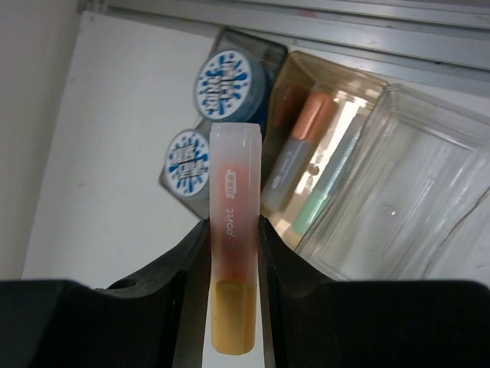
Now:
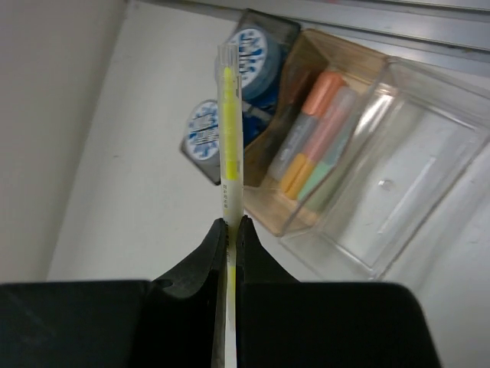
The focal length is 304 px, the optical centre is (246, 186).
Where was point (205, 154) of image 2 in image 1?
[190, 189]
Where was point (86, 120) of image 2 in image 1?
[43, 145]
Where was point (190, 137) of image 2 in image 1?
[170, 170]
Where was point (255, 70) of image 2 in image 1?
[240, 96]
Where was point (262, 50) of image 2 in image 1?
[246, 75]
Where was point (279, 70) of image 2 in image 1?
[266, 95]
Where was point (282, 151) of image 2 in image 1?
[274, 179]
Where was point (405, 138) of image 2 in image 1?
[401, 160]
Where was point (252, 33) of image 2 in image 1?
[232, 55]
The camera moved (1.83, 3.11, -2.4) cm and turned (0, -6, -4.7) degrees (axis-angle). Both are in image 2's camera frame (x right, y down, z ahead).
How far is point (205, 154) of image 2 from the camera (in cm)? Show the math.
Same point in image 1: (190, 189)
Lens distortion: small
With the camera's turn undone = (190, 189) rotated by (0, 6, 4.7) degrees = (222, 186)
Disparity in y = 186 - 154 = 32 px
Pixels from centre = 186 - 186 = 0 px
Depth = (focal length * move down - pixels from centre * move ahead) / disparity = (304 * 3.11 - 0 * (-2.4)) / 32 = (945.44 - 0) / 32 = 945.44 / 32 = 29.5 cm
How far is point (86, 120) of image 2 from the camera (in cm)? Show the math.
Same point in image 1: (43, 145)
Lens distortion: small
With the camera's turn undone = (43, 145) rotated by (0, 6, 4.7) degrees = (90, 133)
Disparity in y = 133 - 120 = 13 px
Pixels from centre = 133 - 186 = -53 px
Depth = (focal length * move down - pixels from centre * move ahead) / disparity = (304 * 3.11 - (-53) * (-2.4)) / 13 = (945.44 - 127.2) / 13 = 818.24 / 13 = 62.9 cm
